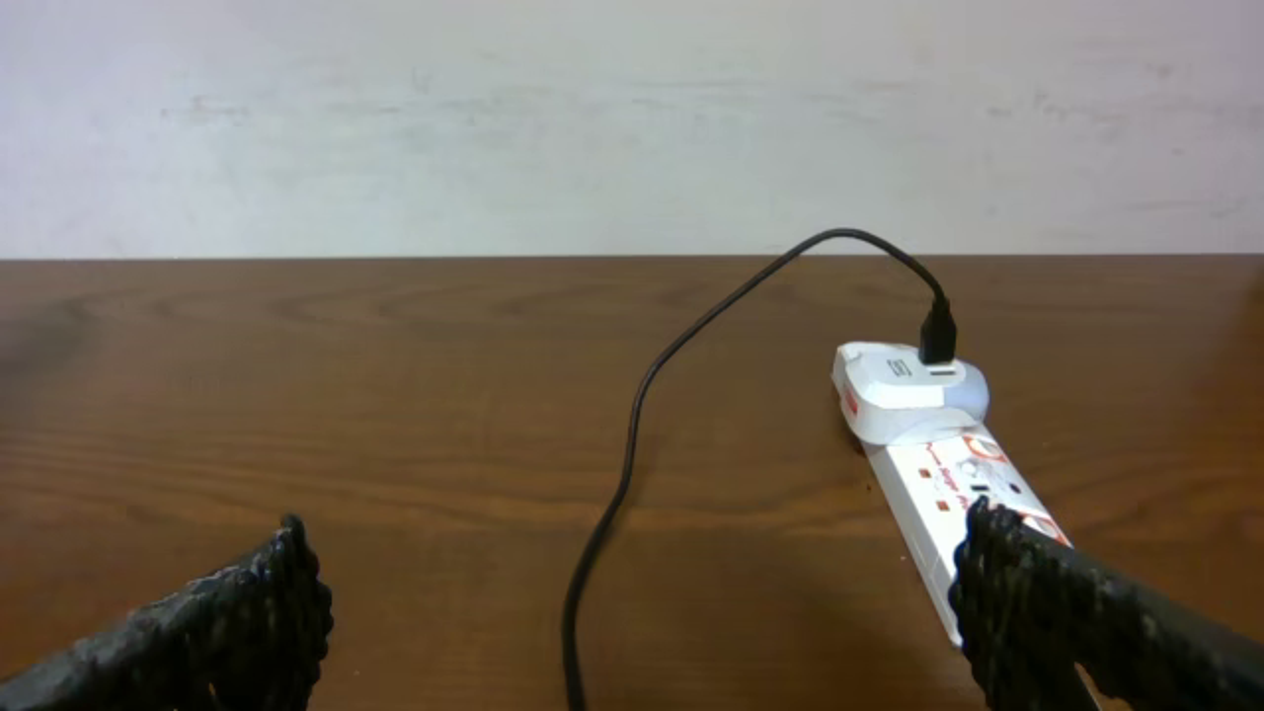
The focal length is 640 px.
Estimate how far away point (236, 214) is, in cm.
61.1
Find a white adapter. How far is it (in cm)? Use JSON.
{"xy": [915, 405], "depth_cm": 31.8}
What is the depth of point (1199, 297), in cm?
50.9
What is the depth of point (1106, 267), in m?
0.561
